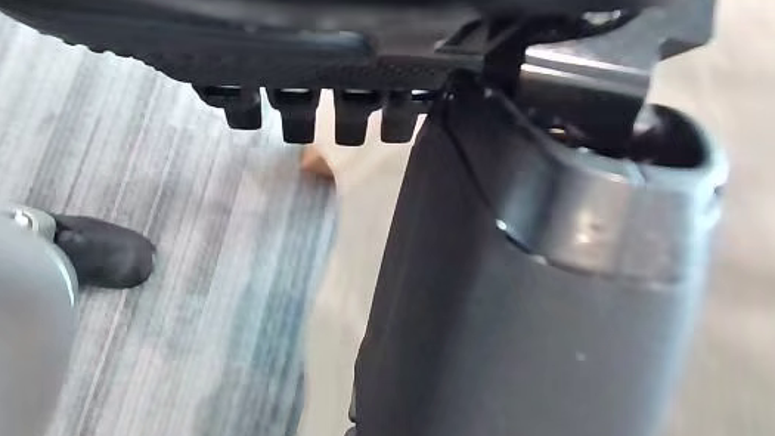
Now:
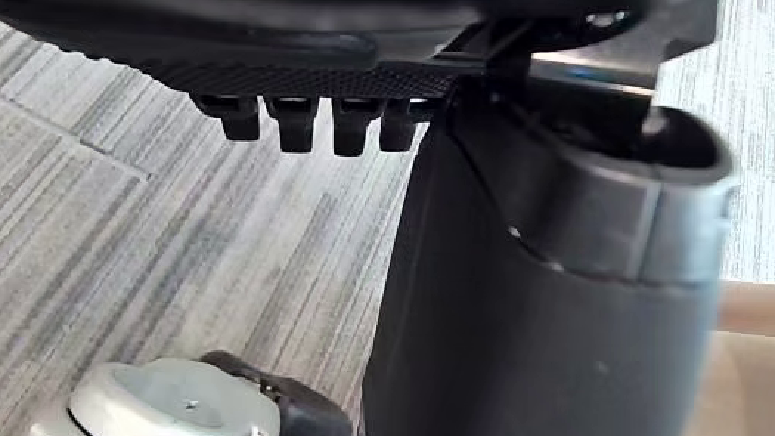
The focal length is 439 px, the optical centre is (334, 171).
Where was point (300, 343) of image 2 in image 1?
[82, 176]
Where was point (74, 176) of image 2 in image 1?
out of view
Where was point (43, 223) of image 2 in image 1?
out of view
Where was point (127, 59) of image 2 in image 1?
on the gripper
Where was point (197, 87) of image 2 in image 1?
on the gripper
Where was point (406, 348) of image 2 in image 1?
on the gripper
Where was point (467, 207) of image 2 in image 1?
on the gripper
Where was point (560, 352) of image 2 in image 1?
moved
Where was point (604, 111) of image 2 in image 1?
on the gripper
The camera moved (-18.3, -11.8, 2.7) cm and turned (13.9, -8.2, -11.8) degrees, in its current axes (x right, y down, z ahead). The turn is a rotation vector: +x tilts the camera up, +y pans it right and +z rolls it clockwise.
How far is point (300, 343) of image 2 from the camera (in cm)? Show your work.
In image 1: (82, 176)
Lens distortion: small
Without the rotation = (82, 176) rotated by (-13.9, 8.2, 11.8) degrees = (149, 237)
Parallax in x = 149 - 300 = -151 px
Pixels from centre = 149 - 334 = -185 px
Depth = (focal length · move right - pixels from centre · move ahead) / parallax = (439 · (-18.3) - (-185) · 2.7) / (-151) = (-8033.7 - (-499.5)) / (-151) = -7534.2 / (-151) = 49.9 cm
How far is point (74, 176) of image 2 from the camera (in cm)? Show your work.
In image 1: out of view, so can't triangulate
Estimated depth ≈ 50.2 cm
